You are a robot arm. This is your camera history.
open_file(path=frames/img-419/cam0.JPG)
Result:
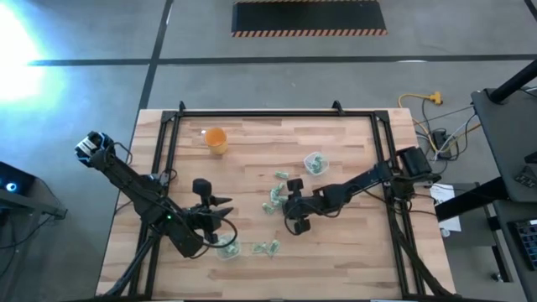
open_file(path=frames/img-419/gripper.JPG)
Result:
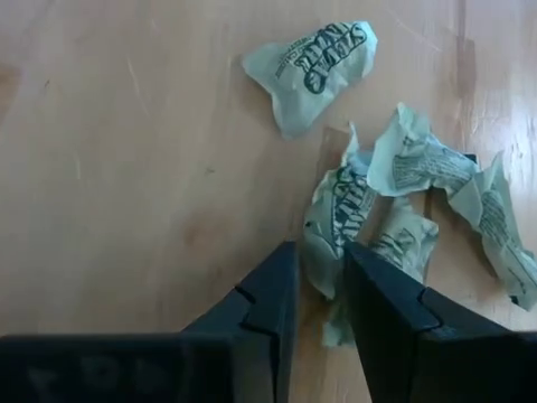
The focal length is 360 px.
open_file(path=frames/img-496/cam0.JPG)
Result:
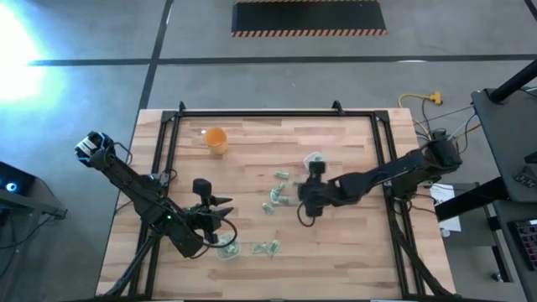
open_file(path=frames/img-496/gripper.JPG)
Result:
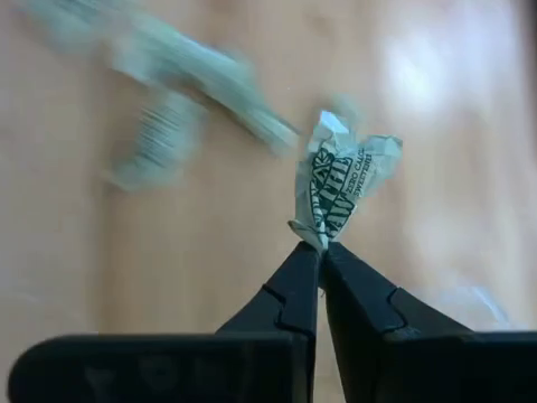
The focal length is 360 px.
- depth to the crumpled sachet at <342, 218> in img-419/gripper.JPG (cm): 10.6
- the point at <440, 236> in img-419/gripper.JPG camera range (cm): 12.8
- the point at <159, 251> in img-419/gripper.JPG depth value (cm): 10.1
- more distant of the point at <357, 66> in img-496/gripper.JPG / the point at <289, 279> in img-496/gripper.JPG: point at <357, 66> in img-496/gripper.JPG
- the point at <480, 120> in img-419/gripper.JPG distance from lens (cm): 14.7
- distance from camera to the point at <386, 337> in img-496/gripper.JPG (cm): 5.9
